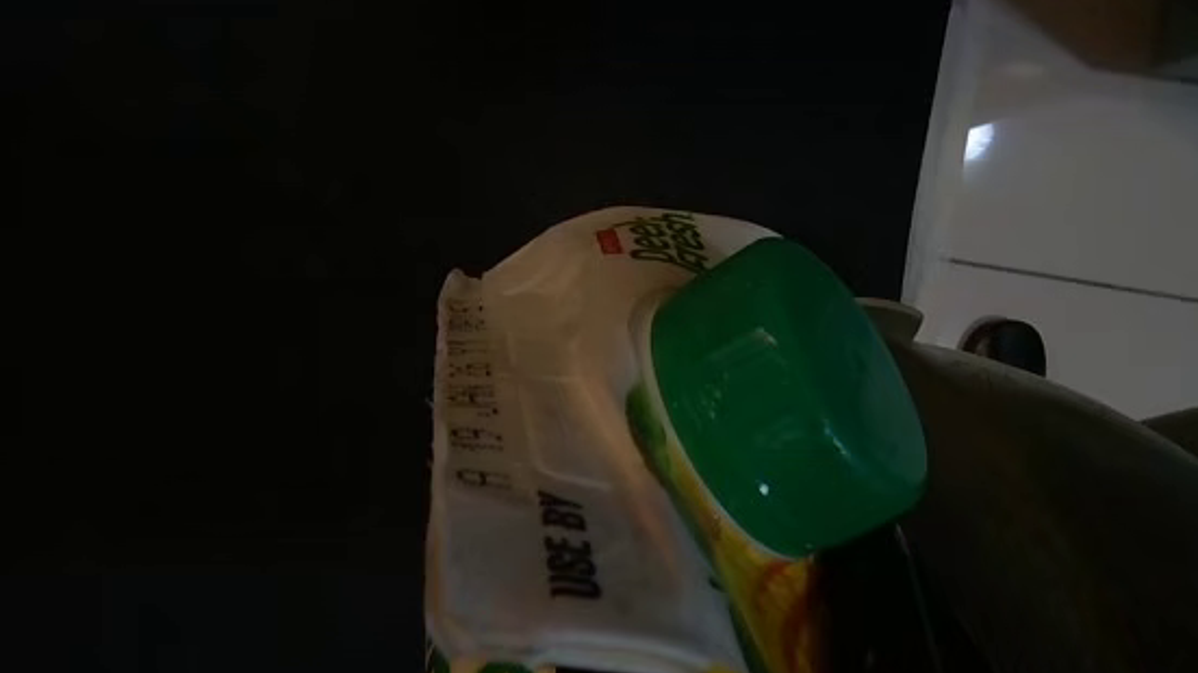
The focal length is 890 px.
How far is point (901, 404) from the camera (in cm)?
7.5
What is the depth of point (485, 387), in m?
0.080
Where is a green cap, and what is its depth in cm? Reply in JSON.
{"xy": [778, 381], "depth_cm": 6.9}
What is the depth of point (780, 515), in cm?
7.1
